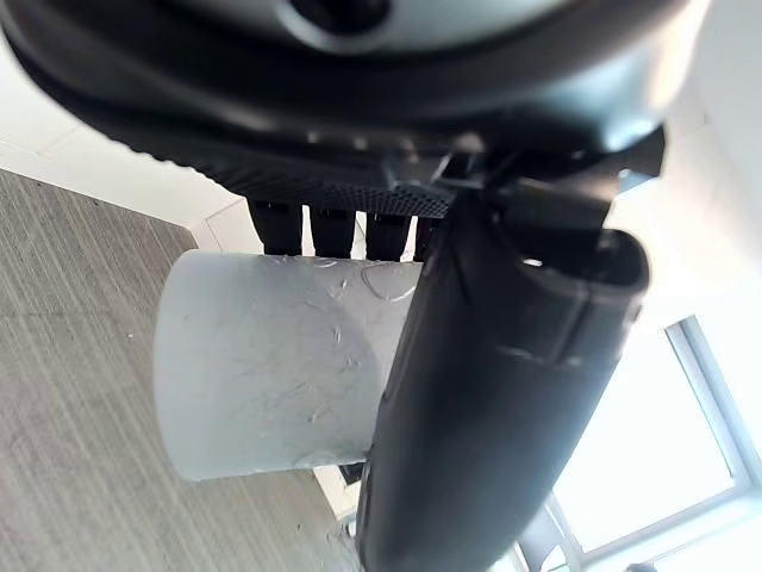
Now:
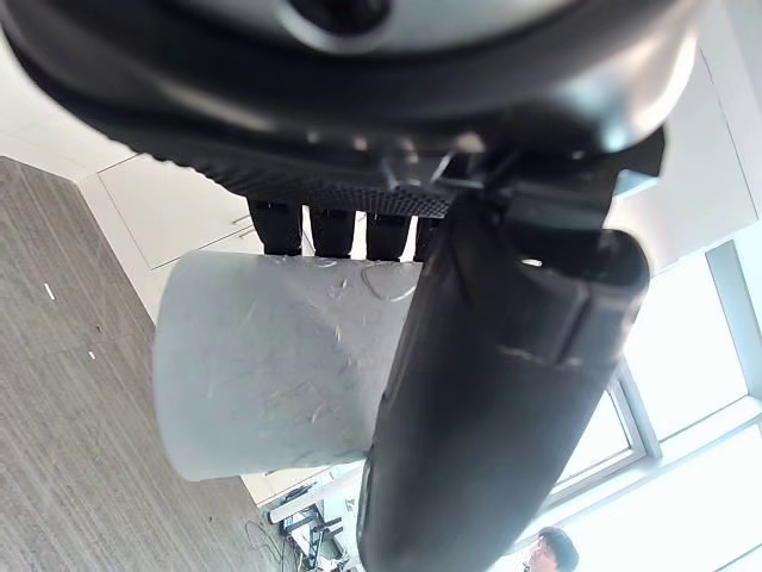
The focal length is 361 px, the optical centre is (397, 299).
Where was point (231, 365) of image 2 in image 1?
moved
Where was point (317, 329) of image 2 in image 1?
moved
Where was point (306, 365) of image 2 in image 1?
moved
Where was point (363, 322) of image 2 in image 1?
moved
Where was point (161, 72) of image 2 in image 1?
on the gripper
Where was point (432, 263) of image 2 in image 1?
on the gripper
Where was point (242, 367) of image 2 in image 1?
moved
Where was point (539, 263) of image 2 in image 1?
on the gripper
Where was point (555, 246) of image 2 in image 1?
on the gripper
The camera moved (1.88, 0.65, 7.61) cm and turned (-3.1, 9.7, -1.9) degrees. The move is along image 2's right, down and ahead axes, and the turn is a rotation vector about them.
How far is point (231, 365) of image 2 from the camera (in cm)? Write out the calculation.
Match in image 1: it moved, so can't triangulate
Estimated depth: about 9.4 cm
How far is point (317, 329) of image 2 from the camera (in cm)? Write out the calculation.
Match in image 1: it moved, so can't triangulate
Estimated depth: about 10.0 cm
